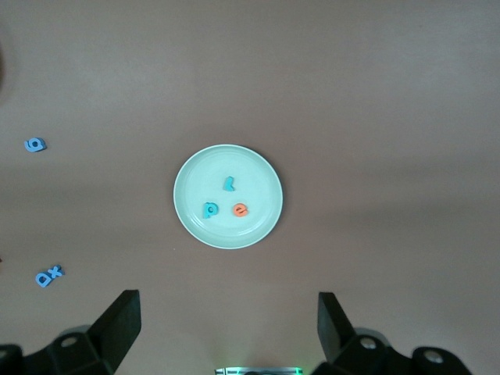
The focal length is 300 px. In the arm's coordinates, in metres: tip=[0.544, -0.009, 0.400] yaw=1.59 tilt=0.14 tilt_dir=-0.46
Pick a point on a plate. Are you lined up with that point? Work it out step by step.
Plate: pixel (258, 176)
Going straight down, the gripper lands at: (257, 169)
Error right in the image ≈ 0.001 m
Error up in the image ≈ -0.013 m
Image right, in the arm's axes = (cos(yaw), sin(yaw)) = (cos(1.59), sin(1.59)) = (-0.019, 1.000)
Image up, in the arm's axes = (-sin(yaw), cos(yaw)) = (-1.000, -0.019)
Move = error right × image right + error up × image up = 0.001 × (-0.019, 1.000) + (-0.013) × (-1.000, -0.019) = (0.013, 0.001) m
New position = tip + move = (0.544, -0.009) + (0.013, 0.001) = (0.557, -0.008) m
Length of the move = √(0.013² + 0.001²) = 0.013 m
Lined up (within 0.02 m)? 0.013 < 0.02, so yes
